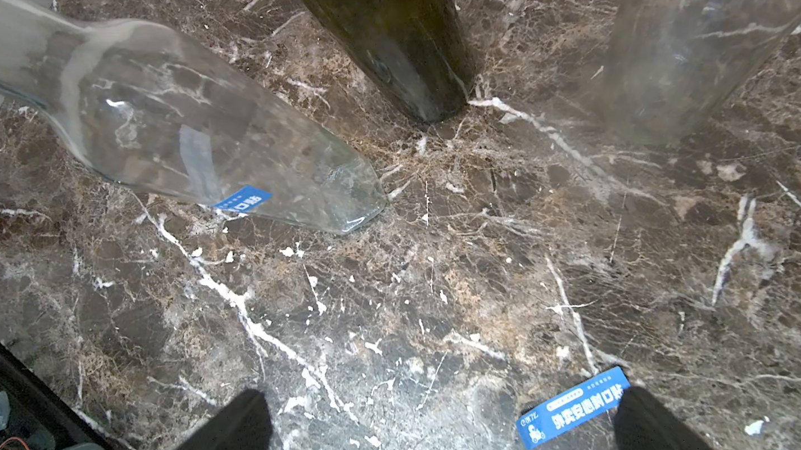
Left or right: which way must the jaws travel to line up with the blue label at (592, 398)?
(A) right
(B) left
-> A
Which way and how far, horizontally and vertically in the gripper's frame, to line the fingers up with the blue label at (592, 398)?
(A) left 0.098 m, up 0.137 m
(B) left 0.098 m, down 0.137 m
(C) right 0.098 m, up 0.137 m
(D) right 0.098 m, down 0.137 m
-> D
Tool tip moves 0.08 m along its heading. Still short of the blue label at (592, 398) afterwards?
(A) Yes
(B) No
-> A
